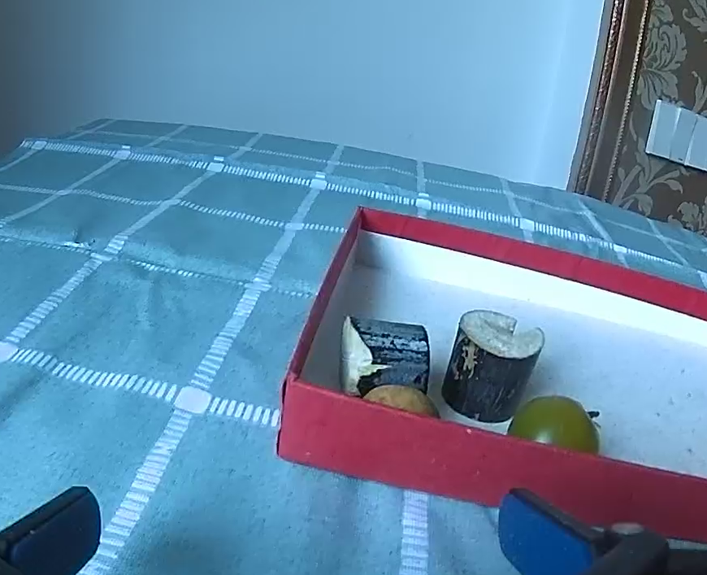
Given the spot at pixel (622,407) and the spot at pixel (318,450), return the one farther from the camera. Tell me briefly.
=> That's the spot at pixel (622,407).
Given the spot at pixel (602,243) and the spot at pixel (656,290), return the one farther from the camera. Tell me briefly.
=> That's the spot at pixel (602,243).
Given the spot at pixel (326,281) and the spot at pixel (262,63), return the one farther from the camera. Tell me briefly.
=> That's the spot at pixel (262,63).
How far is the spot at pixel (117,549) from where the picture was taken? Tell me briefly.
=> Maybe 156 millimetres.
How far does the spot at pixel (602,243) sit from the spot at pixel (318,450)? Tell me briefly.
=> Close to 402 millimetres.
